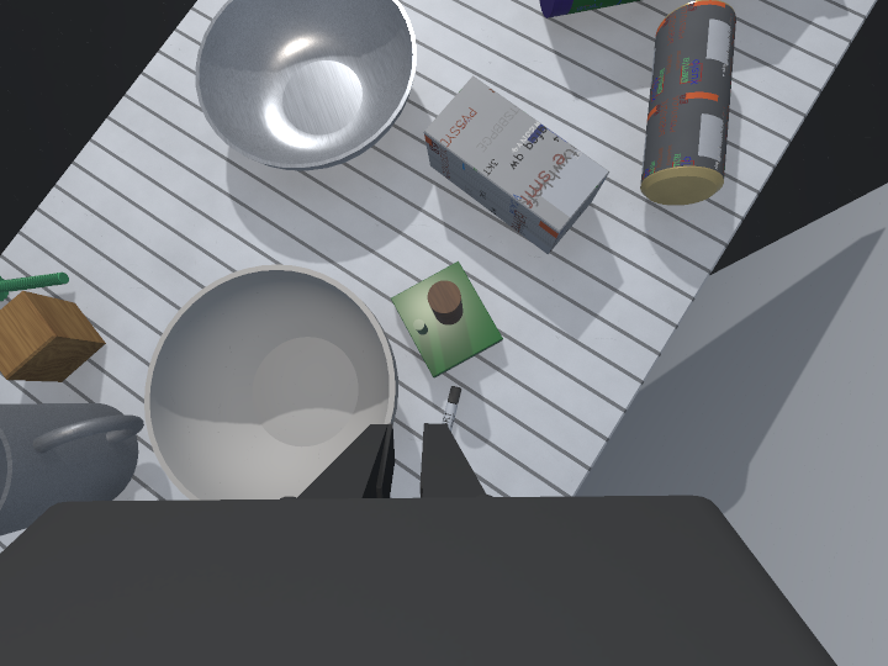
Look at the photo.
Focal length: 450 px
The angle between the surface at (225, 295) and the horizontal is 83°.
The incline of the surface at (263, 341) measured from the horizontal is 35°.
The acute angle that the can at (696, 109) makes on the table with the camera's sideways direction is 81°.
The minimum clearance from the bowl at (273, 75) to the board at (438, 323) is 10.4 centimeters.
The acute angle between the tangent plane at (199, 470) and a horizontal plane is 78°.
